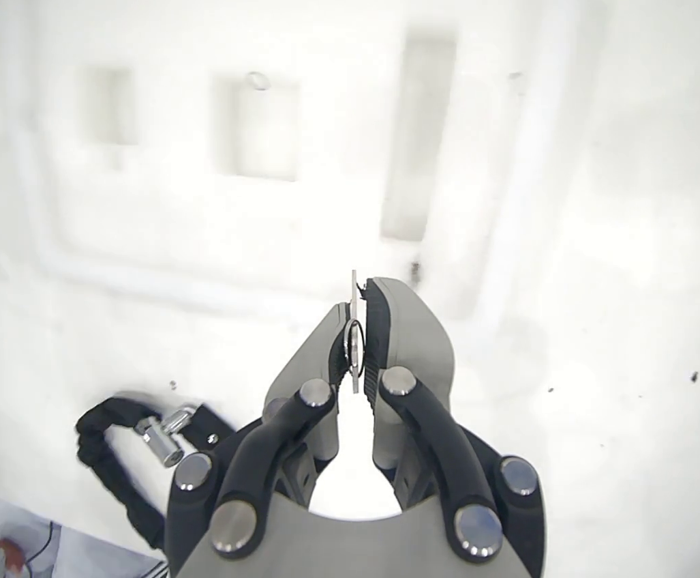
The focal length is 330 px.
### I want to know how far the foam tray at <146, 228> is from the camera. Roughly is fine.
Maybe 0.20 meters.

### How far does the camera sit from the cylinder at <168, 425>? Roughly is fine.
I'd estimate 0.28 meters.

### What distance is the spot at pixel <220, 215> from the camera at? Roughly is fine.
Somewhere near 0.19 meters.

